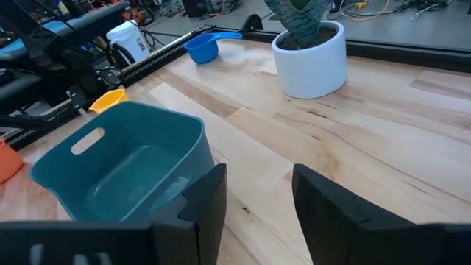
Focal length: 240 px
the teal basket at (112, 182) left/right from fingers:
Left by 190 millimeters
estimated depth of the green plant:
293 millimeters
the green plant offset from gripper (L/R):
Right by 64 millimeters
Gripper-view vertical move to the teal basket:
Down
